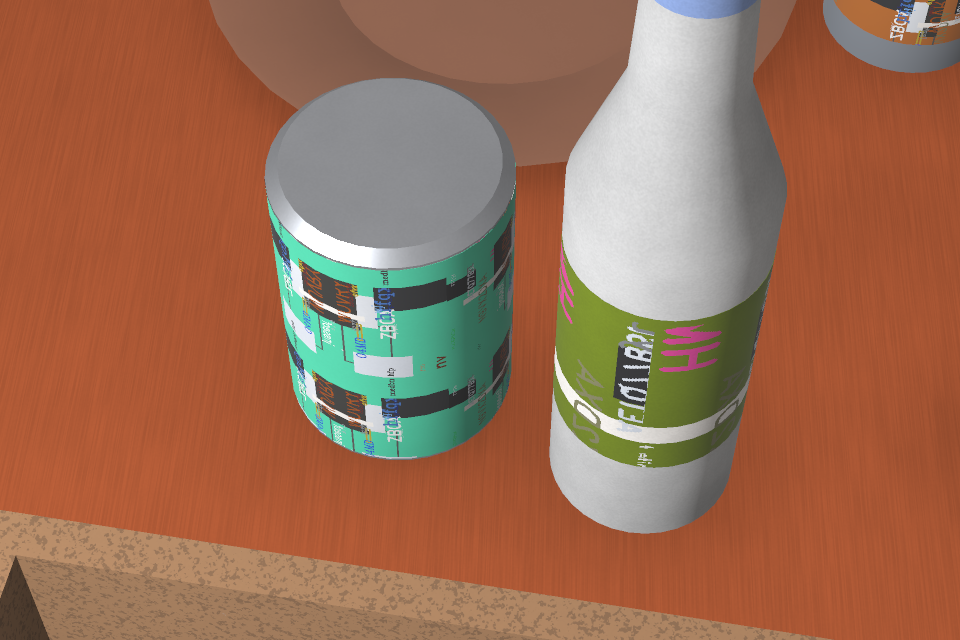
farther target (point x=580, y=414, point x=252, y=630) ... point x=580, y=414
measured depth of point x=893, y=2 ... 0.699 meters
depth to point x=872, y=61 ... 0.726 meters
